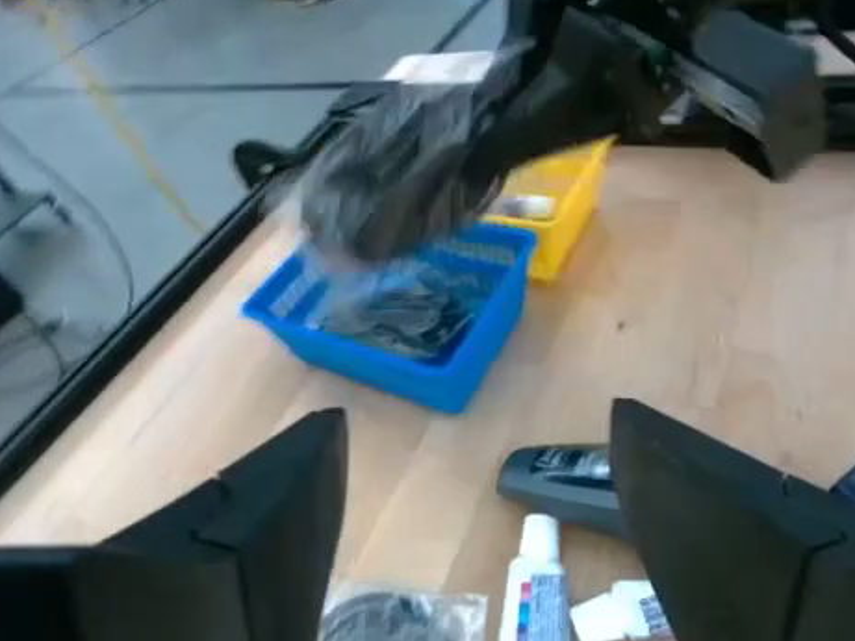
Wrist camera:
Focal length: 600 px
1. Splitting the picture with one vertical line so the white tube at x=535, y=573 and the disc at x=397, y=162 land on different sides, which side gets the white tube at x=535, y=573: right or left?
right
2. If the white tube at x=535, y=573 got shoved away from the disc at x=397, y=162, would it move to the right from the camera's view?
yes
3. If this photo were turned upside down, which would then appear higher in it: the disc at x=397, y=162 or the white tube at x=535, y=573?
the white tube
